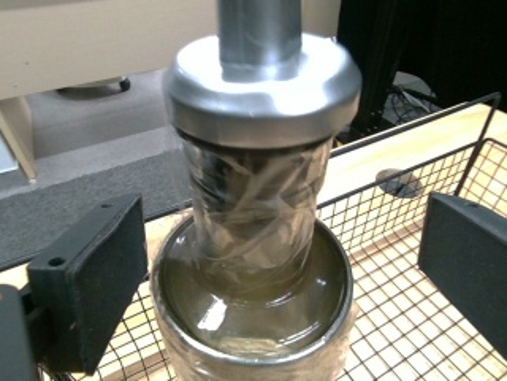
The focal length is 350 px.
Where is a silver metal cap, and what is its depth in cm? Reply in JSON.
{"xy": [263, 96], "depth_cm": 5.2}
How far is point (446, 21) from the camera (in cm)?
121.8
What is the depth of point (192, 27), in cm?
126.0
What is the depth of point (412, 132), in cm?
44.0
